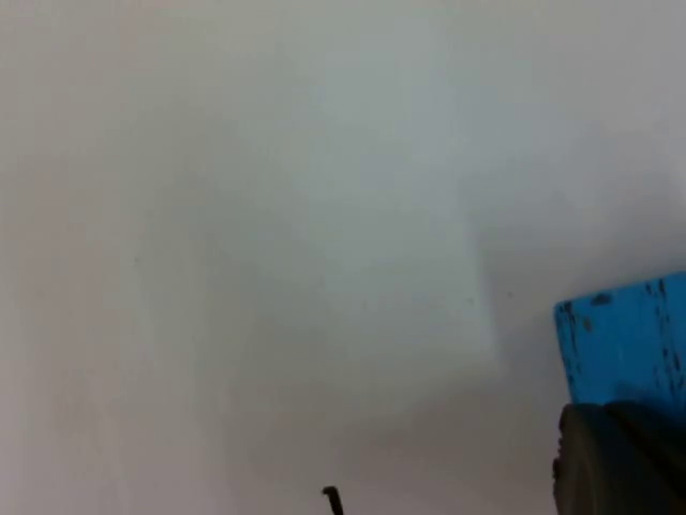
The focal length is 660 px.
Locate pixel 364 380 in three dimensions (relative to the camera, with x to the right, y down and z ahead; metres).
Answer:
(0.004, 0.024, 0.143)

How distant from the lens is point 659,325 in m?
0.112

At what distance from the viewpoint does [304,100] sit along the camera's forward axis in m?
0.152

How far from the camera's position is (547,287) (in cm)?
15.2

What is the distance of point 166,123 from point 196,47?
1.9cm

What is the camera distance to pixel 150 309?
0.139 metres

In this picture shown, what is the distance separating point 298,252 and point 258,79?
41 millimetres

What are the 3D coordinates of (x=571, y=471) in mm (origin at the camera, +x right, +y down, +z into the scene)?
(38, 34, 111)

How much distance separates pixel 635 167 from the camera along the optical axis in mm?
160

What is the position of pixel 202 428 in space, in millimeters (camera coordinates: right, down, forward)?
(-30, 33, 136)

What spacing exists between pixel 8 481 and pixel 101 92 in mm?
83

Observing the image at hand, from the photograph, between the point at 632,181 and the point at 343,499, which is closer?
the point at 343,499

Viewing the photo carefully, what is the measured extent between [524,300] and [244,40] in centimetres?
8.8

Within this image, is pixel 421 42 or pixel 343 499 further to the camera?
pixel 421 42

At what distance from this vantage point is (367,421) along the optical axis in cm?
14.1

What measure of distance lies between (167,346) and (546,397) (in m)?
0.083

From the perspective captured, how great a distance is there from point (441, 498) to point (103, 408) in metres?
0.073

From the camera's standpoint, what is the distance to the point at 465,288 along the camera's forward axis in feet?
0.490

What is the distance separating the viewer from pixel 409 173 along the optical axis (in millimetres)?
152

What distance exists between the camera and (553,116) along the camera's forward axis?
0.524ft
